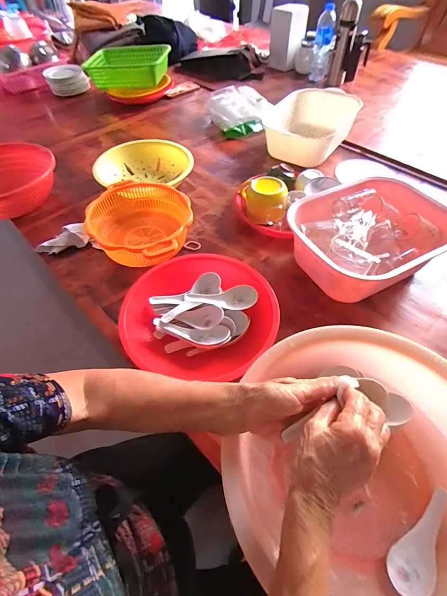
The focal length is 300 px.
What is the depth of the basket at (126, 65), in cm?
116.3
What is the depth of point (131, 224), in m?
0.639
